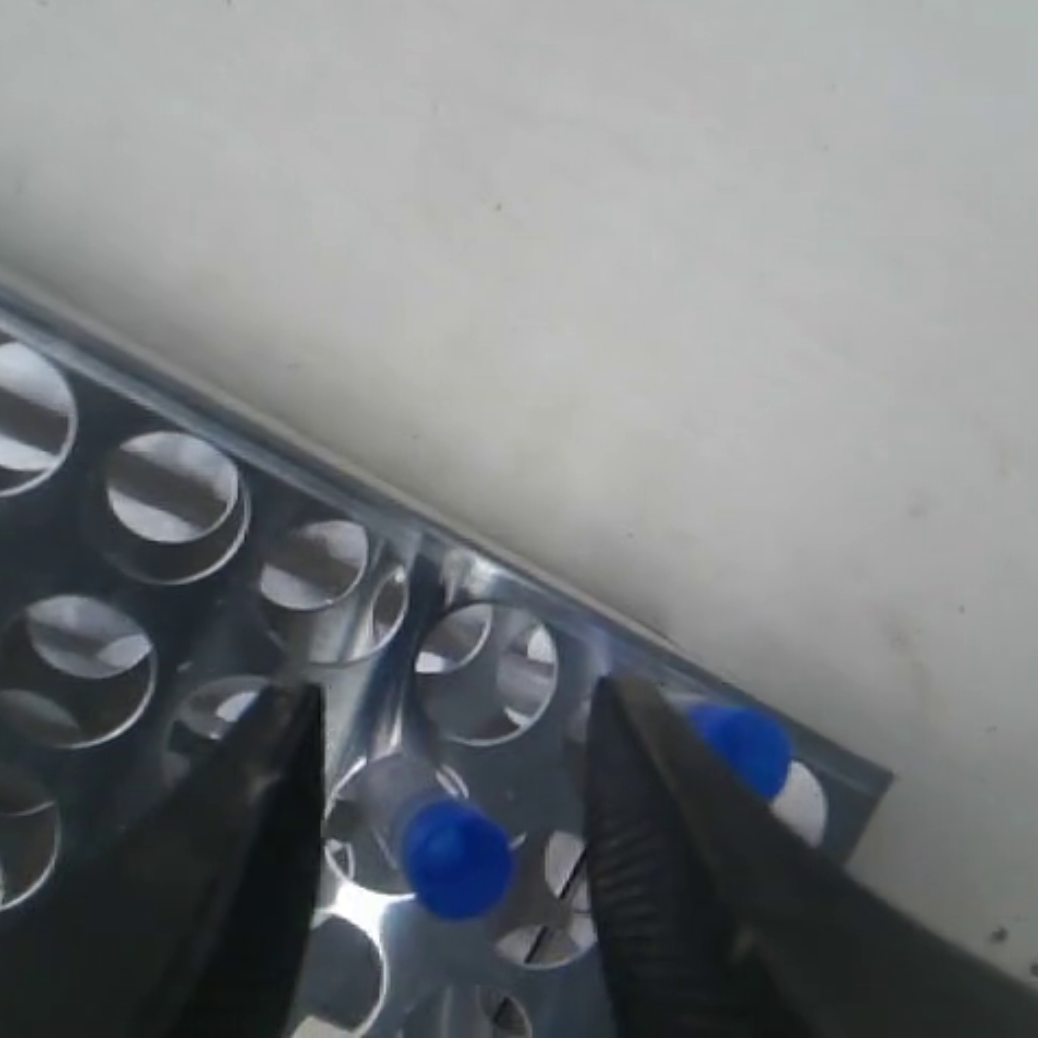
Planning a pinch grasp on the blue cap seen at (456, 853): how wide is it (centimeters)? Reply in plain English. Maybe 1.4 cm.
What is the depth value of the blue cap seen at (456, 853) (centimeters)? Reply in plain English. Roughly 12.4 cm from the viewpoint.
